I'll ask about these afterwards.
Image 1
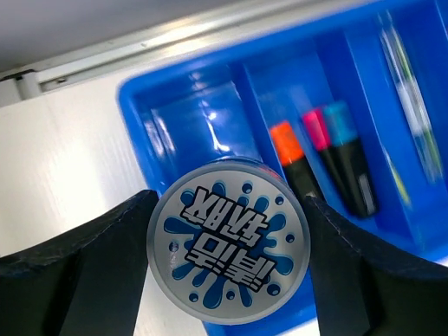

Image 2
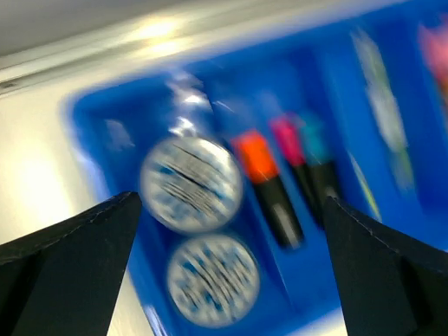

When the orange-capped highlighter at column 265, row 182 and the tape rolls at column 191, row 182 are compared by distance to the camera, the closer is the tape rolls.
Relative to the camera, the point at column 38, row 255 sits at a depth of 3.3 in.
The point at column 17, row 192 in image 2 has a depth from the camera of 10.9 in.
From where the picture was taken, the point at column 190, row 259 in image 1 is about 5.1 in away.
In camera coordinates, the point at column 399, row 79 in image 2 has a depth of 11.3 in.
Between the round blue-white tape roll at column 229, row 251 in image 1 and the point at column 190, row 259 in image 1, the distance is 0.6 in.
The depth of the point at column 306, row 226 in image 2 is 12.0 in.
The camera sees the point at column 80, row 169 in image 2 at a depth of 11.1 in.
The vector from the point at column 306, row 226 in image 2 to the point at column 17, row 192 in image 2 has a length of 9.5 in.
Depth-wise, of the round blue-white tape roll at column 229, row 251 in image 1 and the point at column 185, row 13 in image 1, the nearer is the round blue-white tape roll at column 229, row 251 in image 1.
